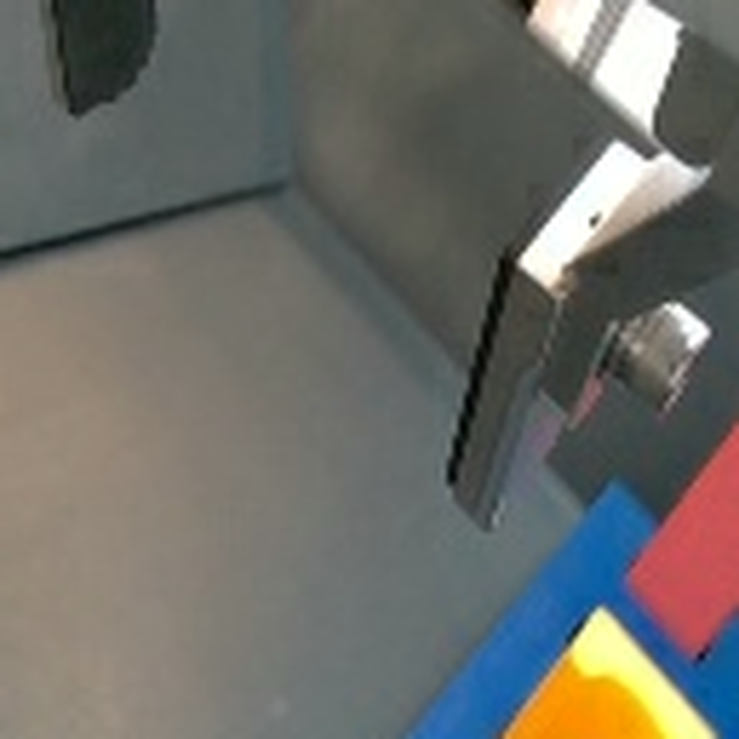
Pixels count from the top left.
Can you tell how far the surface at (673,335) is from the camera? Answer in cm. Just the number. 11.7
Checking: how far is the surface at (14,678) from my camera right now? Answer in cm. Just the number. 29.6
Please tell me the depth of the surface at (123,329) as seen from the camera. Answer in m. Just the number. 0.441
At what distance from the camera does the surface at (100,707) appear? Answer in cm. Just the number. 30.8
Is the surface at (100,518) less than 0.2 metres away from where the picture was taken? no
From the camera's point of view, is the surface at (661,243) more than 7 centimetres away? yes
